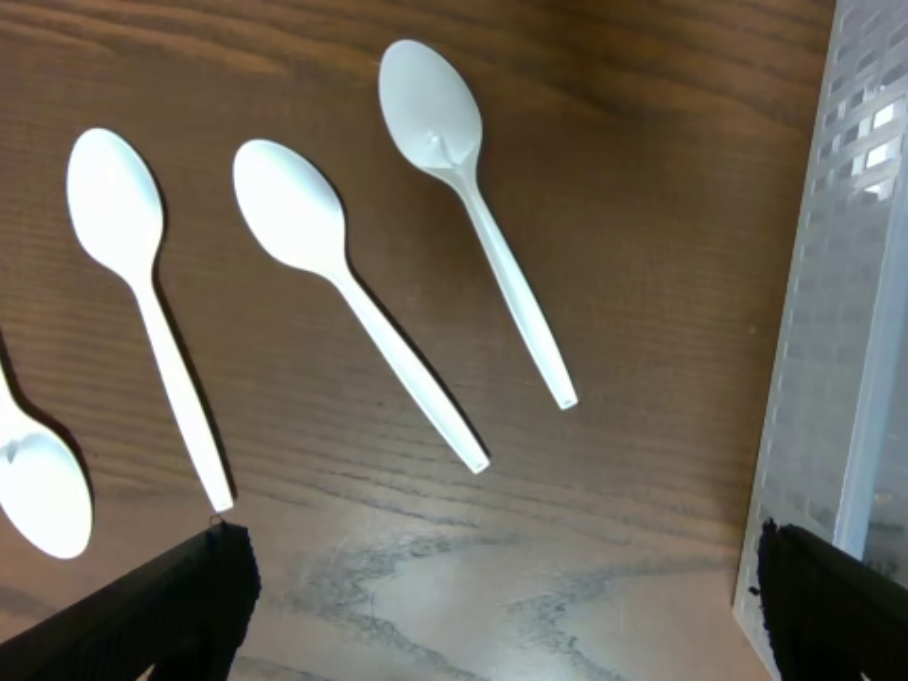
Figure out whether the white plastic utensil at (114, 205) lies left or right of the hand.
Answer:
Left
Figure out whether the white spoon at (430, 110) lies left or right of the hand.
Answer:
Left
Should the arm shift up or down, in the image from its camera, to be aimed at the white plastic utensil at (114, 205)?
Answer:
Up
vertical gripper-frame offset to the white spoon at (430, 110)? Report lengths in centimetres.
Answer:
Up 5 centimetres
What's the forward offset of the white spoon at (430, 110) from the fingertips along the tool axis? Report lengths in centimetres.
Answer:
20 centimetres
